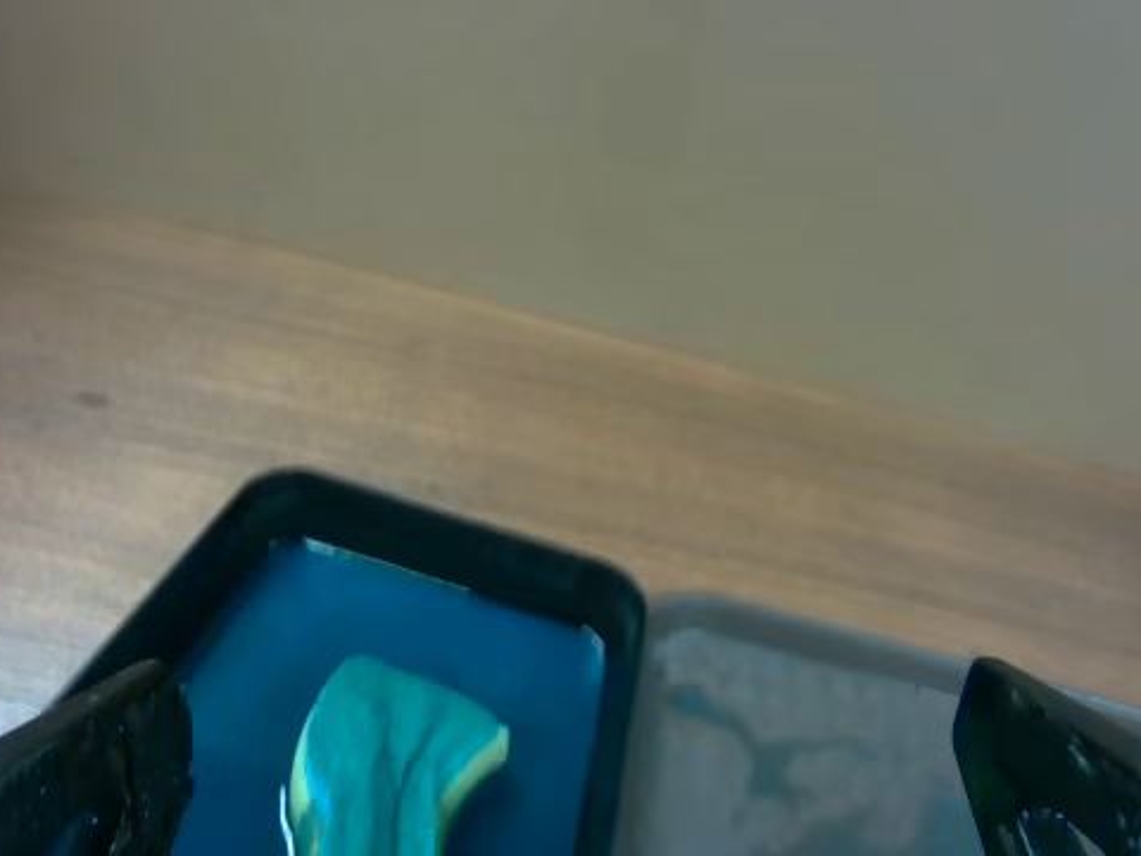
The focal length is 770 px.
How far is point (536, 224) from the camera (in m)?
0.574
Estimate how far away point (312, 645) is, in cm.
32.7
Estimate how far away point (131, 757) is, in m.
0.084
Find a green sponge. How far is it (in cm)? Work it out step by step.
Position in the image: (400, 740)
Opposite edges: (300, 742), (457, 805)
Span in the image = √((457 − 300)² + (805 − 742)²) = 169 px
Physical span ≈ 5.8 cm
Distance = focal length × physical span / span in the image = 770 × 5.8 / 169 = 26.4 cm
